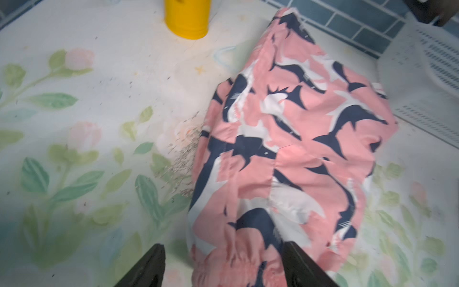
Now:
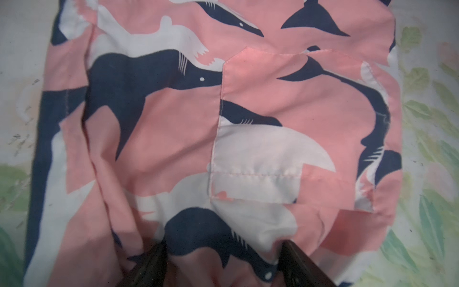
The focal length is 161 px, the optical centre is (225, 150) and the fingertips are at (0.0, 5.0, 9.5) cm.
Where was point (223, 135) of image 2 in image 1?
[275, 186]
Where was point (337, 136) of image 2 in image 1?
[328, 205]
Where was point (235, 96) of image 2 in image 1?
[281, 168]
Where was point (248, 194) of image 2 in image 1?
[284, 214]
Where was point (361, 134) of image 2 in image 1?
[339, 209]
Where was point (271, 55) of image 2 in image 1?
[303, 153]
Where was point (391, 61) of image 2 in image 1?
[365, 182]
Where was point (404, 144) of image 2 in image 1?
[369, 235]
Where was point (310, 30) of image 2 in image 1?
[327, 148]
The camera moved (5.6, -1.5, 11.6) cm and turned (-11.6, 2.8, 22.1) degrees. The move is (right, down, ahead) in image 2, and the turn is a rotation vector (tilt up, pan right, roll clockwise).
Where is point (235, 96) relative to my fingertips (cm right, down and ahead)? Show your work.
Same point in image 1: (281, 168)
Lens distortion: small
Without the rotation = (281, 168) rotated by (11.6, -2.8, -22.1) degrees = (269, 115)
Parallax in x = 269 - 235 = 34 px
Pixels from centre = 269 - 225 = 44 px
Depth = (focal length · move right - pixels from centre · move ahead) / parallax = (161 · 5.6 - 44 · 11.6) / 34 = (901.6 - 510.4) / 34 = 391.2 / 34 = 11.5 cm
Right of the camera ≈ 0.7 cm
Down from the camera ≈ -3.6 cm
Offset = (right, down, depth) - fingertips = (0.7, -3.6, 11.5) - (0.0, 5.0, 9.5) = (0.7, -8.6, 2.0) cm
Between the fingers? no
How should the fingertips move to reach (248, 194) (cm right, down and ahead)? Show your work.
Same point in image 1: (284, 214)
Lens distortion: small, but non-square pixels can throw off triangulation
Depth by eye ≈ 8.9 cm
Right of the camera = (x - centre x) · depth / focal length = (248 - 225) · 8.9 / 161 = 1.3 cm
Down from the camera = (y - centre y) · depth / focal length = (194 - 150) · 8.9 / 161 = 2.4 cm
Offset = (right, down, depth) - fingertips = (1.3, 2.4, 8.9) - (0.0, 5.0, 9.5) = (1.3, -2.6, -0.6) cm
Between the fingers? no
